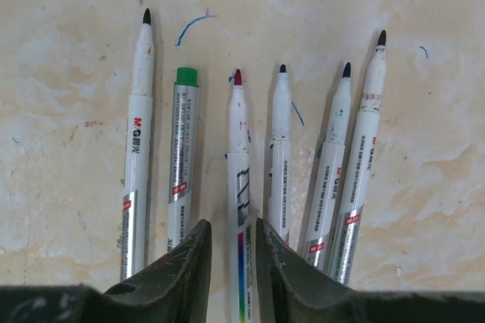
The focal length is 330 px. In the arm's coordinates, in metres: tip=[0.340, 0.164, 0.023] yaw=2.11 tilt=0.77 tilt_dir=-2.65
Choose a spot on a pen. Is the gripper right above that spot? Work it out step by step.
Pen: at (363, 145)
Where the gripper would land: (234, 225)
Error right in the picture ~ 0.058 m
Error up in the picture ~ 0.038 m
Picture right, in the arm's axes = (cos(yaw), sin(yaw)) = (cos(2.11), sin(2.11)) = (-0.513, 0.858)
Picture up, in the arm's axes = (-sin(yaw), cos(yaw)) = (-0.858, -0.513)
Move = error right * picture right + error up * picture up = 0.058 * (-0.513, 0.858) + 0.038 * (-0.858, -0.513) = (-0.062, 0.030) m
Goal = tip + move = (0.340, 0.164) + (-0.062, 0.030) = (0.278, 0.194) m
Length of the move = sqrt((-0.062)**2 + 0.030**2) = 0.069 m
Lined up (within 0.02 m)? 0.069 >= 0.02, so no
